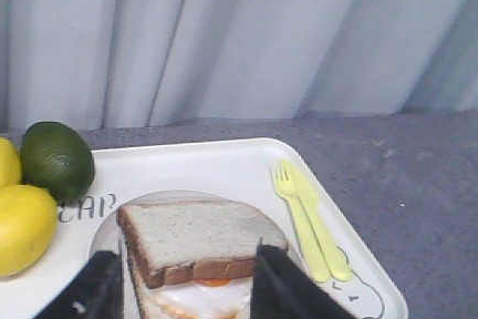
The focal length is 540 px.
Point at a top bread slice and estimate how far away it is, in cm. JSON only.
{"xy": [180, 242], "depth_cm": 45.1}
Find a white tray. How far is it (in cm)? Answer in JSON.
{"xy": [232, 168], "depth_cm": 61.5}
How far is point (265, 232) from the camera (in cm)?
48.9
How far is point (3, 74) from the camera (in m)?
0.575
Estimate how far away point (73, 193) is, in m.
0.502
